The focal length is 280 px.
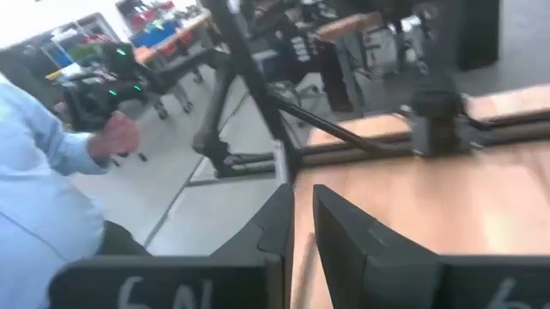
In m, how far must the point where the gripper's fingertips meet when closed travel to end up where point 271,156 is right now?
0.751

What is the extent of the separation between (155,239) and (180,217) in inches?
9.92

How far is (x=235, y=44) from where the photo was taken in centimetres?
59.5

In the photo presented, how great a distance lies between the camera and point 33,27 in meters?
3.723

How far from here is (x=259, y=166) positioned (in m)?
0.852

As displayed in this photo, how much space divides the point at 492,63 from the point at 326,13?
1.518 meters

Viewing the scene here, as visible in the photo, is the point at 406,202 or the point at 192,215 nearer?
the point at 406,202

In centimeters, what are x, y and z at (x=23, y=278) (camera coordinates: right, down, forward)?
(-39.5, 19.8, 43.7)

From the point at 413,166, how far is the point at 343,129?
181 millimetres

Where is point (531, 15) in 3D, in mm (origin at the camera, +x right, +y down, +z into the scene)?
(2474, -1322, 2661)

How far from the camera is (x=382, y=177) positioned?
64.5 centimetres

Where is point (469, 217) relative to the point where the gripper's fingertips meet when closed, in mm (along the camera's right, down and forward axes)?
(333, 94, 376)

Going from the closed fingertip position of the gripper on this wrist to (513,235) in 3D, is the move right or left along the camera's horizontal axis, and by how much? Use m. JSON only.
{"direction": "right", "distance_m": 0.366}

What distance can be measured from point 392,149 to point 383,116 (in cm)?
17.4

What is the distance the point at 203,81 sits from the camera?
510.4 cm

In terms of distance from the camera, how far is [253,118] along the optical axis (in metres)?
3.377

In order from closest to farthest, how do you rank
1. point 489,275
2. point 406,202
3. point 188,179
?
point 489,275 → point 406,202 → point 188,179

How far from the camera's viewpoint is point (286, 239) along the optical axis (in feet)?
0.237

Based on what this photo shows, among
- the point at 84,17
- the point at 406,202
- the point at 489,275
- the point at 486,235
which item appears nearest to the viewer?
the point at 489,275

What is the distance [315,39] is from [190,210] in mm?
1735

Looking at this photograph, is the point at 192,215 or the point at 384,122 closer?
the point at 384,122

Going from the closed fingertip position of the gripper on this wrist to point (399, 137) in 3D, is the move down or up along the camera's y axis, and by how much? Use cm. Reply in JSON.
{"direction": "up", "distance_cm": 5.8}

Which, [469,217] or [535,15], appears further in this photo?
[535,15]

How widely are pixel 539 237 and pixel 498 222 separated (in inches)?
2.00

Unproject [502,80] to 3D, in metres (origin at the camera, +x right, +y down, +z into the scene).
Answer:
(1.747, -0.561, 2.109)

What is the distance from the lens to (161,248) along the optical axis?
86.04 inches

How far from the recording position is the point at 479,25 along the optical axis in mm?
2203
